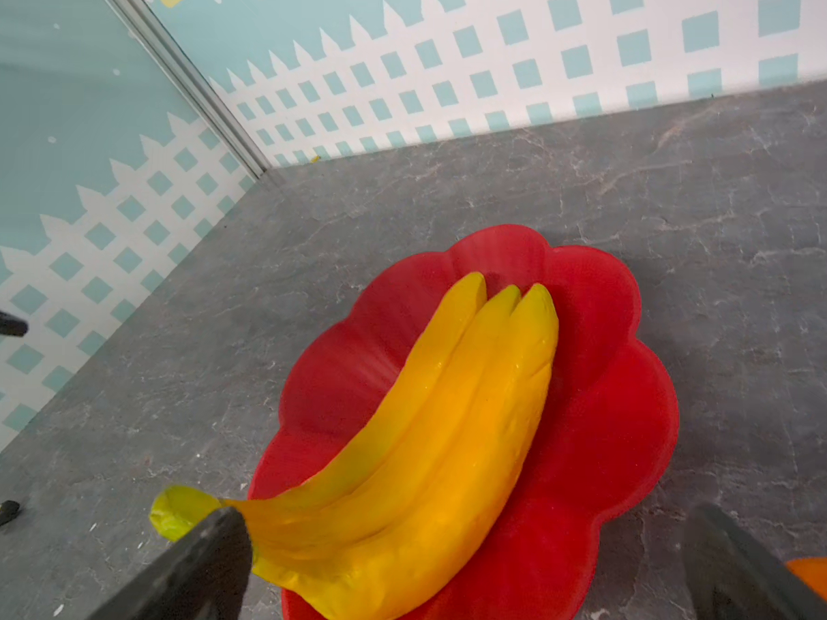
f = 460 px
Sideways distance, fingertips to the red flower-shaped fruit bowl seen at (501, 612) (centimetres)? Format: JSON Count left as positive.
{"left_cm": -1.7}
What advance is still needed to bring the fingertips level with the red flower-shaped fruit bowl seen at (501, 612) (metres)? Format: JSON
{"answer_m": 0.052}
